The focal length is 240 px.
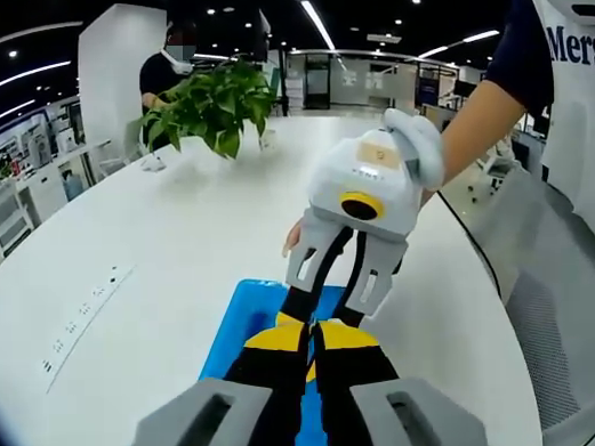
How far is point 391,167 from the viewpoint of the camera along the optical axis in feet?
0.417

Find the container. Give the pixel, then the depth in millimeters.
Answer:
(239,317), 226 millimeters

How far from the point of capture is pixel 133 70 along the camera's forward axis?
1935mm

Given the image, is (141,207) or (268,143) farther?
(268,143)

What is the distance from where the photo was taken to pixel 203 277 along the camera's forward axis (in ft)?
1.051

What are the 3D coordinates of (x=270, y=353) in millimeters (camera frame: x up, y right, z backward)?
(-50, -11, -82)

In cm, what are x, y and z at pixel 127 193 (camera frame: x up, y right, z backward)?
(8.6, -52.5, -60.0)

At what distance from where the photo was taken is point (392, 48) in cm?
430.5

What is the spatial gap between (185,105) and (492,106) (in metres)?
0.633

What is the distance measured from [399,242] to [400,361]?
138 millimetres

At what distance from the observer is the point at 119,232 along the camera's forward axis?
41.8cm

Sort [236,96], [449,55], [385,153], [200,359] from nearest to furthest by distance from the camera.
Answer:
[385,153], [200,359], [236,96], [449,55]

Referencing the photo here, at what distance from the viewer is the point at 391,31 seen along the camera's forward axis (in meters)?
3.508

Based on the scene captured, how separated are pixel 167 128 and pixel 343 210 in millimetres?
568

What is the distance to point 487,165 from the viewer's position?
1.745 meters

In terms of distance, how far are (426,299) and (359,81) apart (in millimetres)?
5928

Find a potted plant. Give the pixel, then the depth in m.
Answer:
(215, 105), 0.497 m

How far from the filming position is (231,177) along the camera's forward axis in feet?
2.115

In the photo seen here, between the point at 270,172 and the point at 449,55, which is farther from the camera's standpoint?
the point at 449,55
